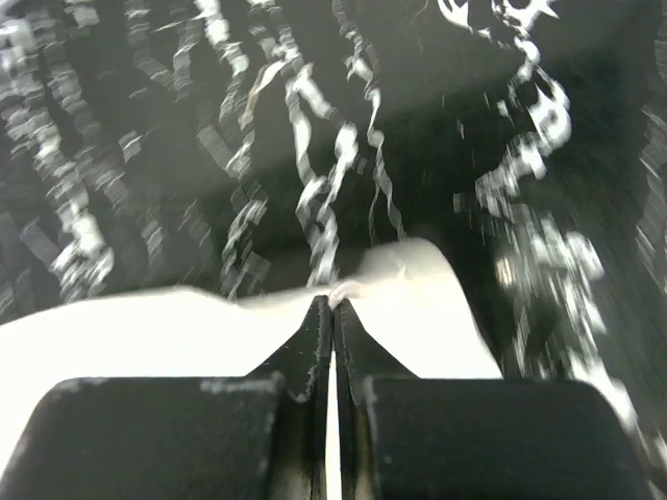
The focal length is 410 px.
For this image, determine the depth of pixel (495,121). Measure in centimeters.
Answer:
20.9cm
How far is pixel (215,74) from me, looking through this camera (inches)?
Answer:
10.1in
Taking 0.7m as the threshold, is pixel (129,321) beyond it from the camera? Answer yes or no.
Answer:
no
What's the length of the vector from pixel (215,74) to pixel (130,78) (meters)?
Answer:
0.068m
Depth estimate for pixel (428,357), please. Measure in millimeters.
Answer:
199mm
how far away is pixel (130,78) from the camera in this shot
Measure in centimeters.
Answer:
27.7cm
